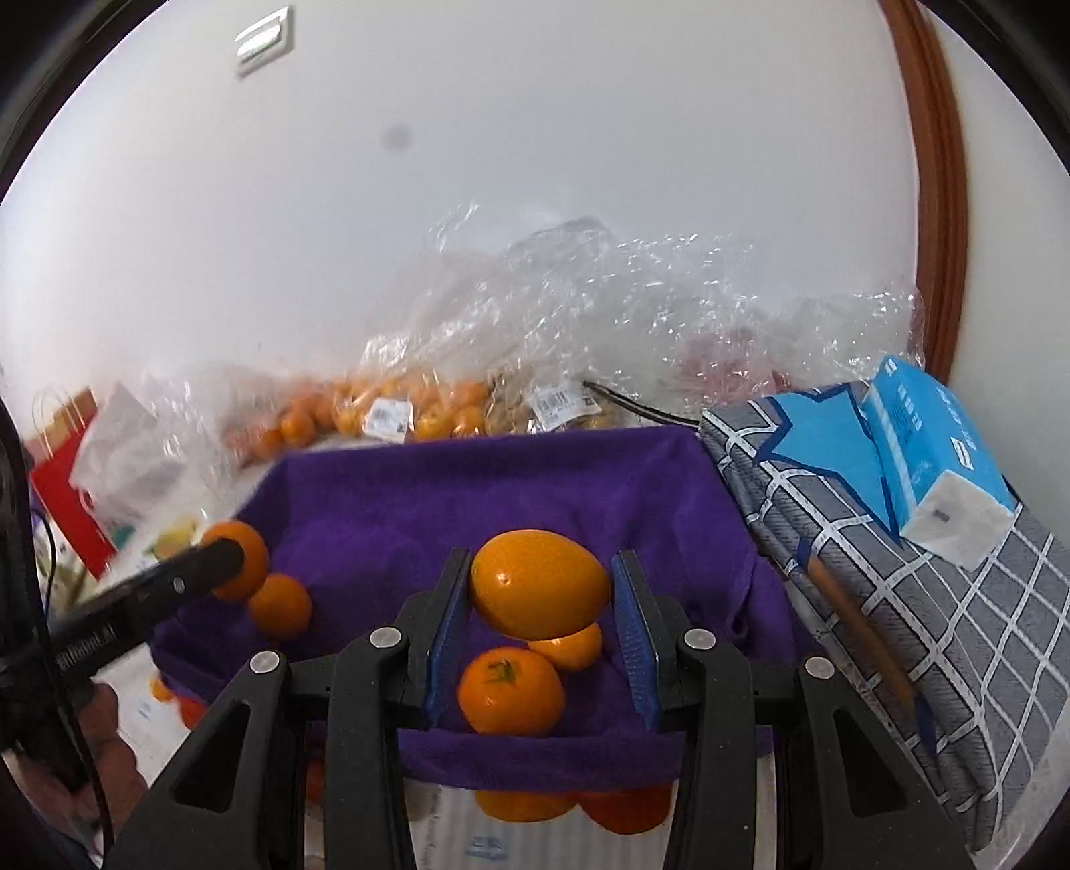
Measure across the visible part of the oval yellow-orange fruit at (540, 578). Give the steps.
Physical size: about 3.1 cm
Endpoints: (540, 530), (540, 640)
Size in the image = 640 - 530 = 110 px
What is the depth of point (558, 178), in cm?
33.7
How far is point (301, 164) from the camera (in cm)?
31.8
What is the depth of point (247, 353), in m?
0.445
